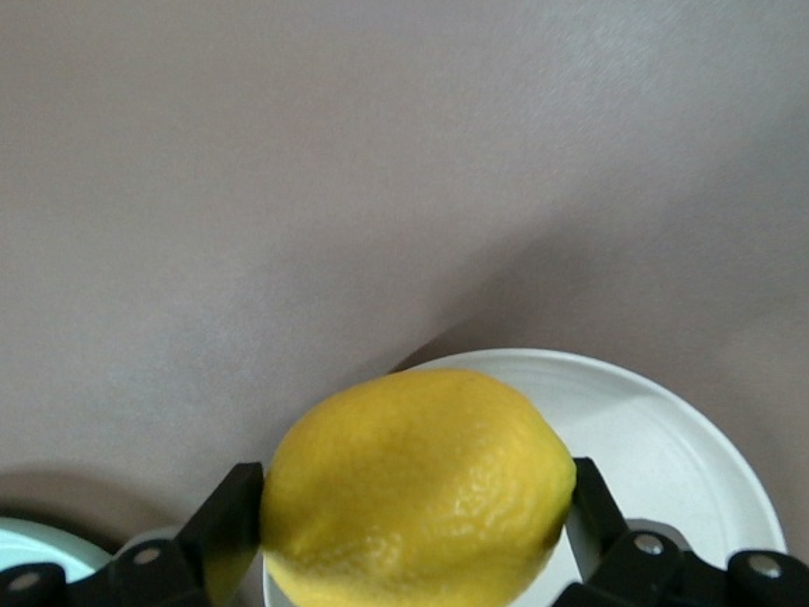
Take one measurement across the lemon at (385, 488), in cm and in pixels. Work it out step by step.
True size ≈ 7.6 cm
Edge pixels: (265, 488), (574, 488)
Apparent size = 574 - 265 = 309 px
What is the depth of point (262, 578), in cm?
21.3
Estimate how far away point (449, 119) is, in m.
0.20
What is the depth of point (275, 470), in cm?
13.6
